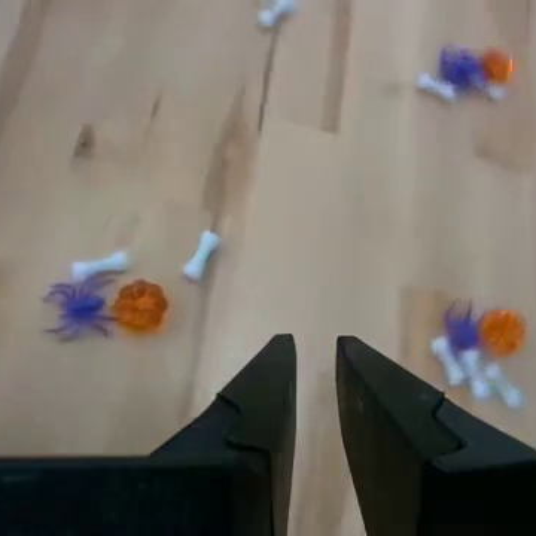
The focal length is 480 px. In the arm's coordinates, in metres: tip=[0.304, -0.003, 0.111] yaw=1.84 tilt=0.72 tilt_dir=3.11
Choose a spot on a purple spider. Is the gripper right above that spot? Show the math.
Purple spider: at (76, 297)
Where the gripper would land: (231, 398)
Offset right in the image ≈ -0.071 m
Offset up in the image ≈ 0.041 m
Image right, in the arm's axes = (cos(yaw), sin(yaw)) = (cos(1.84), sin(1.84)) = (-0.266, 0.964)
Image up, in the arm's axes = (-sin(yaw), cos(yaw)) = (-0.964, -0.266)
Move = offset right × image right + offset up × image up = -0.071 × (-0.266, 0.964) + 0.041 × (-0.964, -0.266) = (-0.021, -0.079) m
Target = tip + move = (0.304, -0.003) + (-0.021, -0.079) = (0.283, -0.082) m
Distance to move = √((-0.021)² + (-0.079)²) = 0.082 m
Lined up (within 0.02 m)? 0.082 ≥ 0.02, so no
